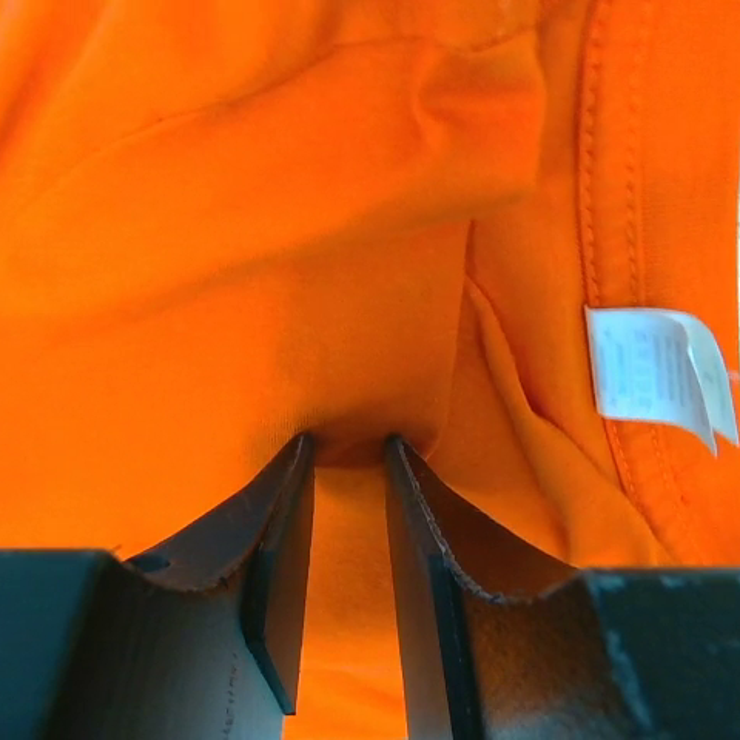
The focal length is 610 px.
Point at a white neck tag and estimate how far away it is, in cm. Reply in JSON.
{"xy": [659, 375], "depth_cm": 13.7}
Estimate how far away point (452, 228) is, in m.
0.13
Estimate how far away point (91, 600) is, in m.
0.04
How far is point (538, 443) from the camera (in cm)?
14.5
